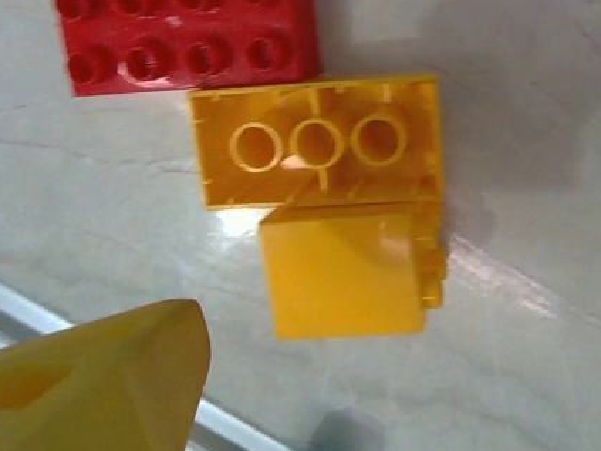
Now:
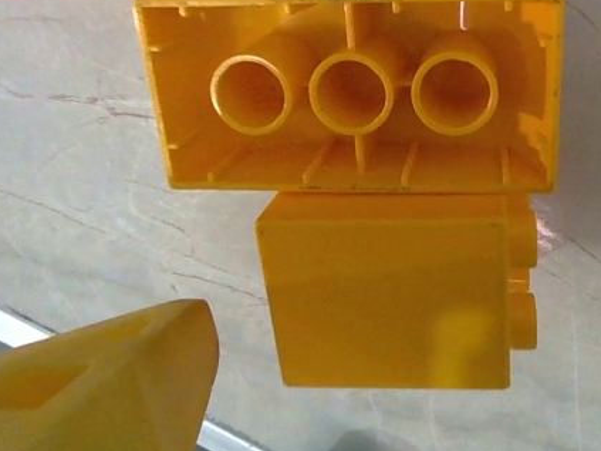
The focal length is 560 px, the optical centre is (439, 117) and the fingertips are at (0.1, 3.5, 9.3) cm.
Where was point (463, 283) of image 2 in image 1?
[387, 258]
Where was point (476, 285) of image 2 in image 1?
[397, 259]
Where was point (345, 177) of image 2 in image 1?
[315, 197]
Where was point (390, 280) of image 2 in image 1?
[342, 259]
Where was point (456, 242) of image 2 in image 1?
[381, 231]
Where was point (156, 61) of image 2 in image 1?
[200, 128]
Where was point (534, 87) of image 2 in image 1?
[431, 135]
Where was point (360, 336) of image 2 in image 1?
[324, 299]
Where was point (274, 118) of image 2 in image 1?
[270, 161]
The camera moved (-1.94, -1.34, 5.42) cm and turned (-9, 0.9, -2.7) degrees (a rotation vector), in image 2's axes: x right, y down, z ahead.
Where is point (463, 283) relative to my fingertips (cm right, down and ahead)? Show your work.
Match in image 1: (387, 258)
Lens distortion: small
With the camera's turn undone = (387, 258) rotated by (9, -0.9, 2.7) degrees = (375, 165)
Disparity in y = 165 - 283 = -118 px
Pixels from centre = 165 - 117 = 48 px
Depth = (focal length · move down - pixels from centre · move ahead) / disparity = (560 · (-1.34) - 48 · 5.42) / (-118) = (-750.4 - 260.16) / (-118) = -1010.56 / (-118) = 8.6 cm
Right of the camera = (x - centre x) · depth / focal length = (463 - 439) · 8.6 / 560 = 0.4 cm
Down from the camera = (y - centre y) · depth / focal length = (283 - 117) · 8.6 / 560 = 2.5 cm
From the fingertips = (right, down, depth) - fingertips = (0.4, 2.5, 8.6) - (0.1, 3.5, 9.3) = (0.3, -1.0, -0.7) cm
Between the fingers? maybe
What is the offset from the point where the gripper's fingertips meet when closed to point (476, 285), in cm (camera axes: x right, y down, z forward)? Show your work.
Match in image 1: (397, 259)
Lens distortion: small
With the camera's turn undone = (397, 259) rotated by (9, -0.9, 2.7) degrees = (385, 166)
Disparity in y = 166 - 285 = -119 px
Pixels from centre = 166 - 117 = 49 px
Depth = (focal length · move down - pixels from centre · move ahead) / disparity = (560 · (-1.34) - 49 · 5.42) / (-119) = (-750.4 - 265.58) / (-119) = -1015.98 / (-119) = 8.5 cm
Right of the camera = (x - centre x) · depth / focal length = (476 - 439) · 8.5 / 560 = 0.6 cm
Down from the camera = (y - centre y) · depth / focal length = (285 - 117) · 8.5 / 560 = 2.5 cm
From the fingertips = (right, down, depth) - fingertips = (0.6, 2.5, 8.5) - (0.1, 3.5, 9.3) = (0.5, -1.0, -0.8) cm
Between the fingers? maybe
